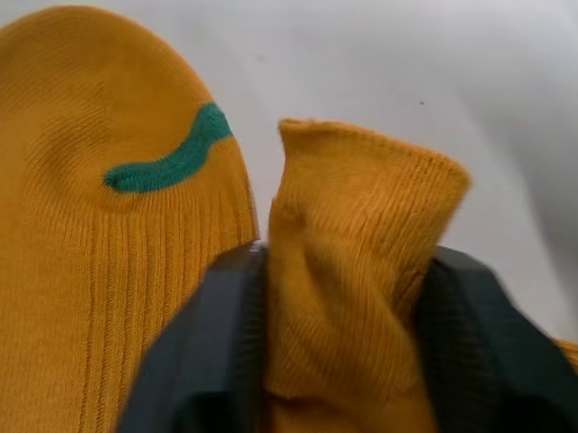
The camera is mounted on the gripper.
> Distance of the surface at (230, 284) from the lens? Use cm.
7.2
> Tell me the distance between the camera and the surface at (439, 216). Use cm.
7.3
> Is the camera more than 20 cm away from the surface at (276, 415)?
no
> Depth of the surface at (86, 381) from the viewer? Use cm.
8.9
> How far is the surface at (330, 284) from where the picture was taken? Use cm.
7.2
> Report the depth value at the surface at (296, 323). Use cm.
7.6
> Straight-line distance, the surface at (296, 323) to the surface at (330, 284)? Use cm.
0.9
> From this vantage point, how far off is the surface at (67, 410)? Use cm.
8.6
